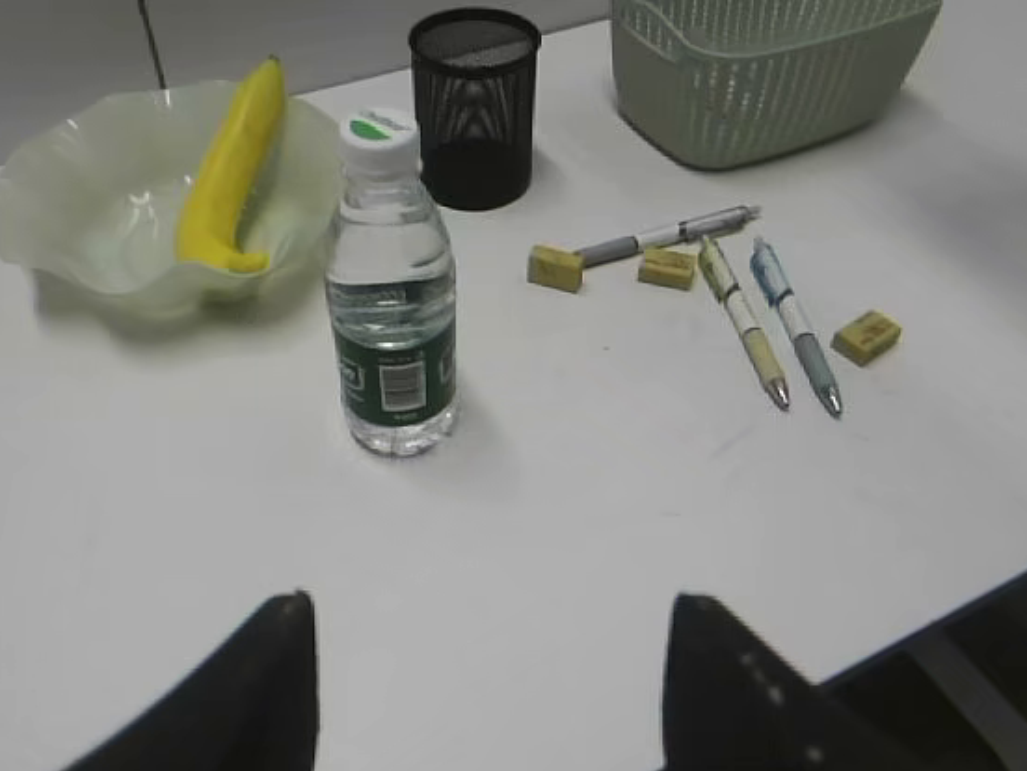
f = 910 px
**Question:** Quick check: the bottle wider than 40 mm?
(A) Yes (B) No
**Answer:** (A) Yes

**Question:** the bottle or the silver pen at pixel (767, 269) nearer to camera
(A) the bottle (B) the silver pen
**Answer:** (A) the bottle

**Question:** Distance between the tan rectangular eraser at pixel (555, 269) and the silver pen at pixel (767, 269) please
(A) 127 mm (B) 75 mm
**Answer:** (A) 127 mm

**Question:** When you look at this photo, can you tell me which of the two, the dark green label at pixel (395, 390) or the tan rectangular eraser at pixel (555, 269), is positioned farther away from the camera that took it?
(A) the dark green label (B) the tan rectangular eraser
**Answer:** (B) the tan rectangular eraser

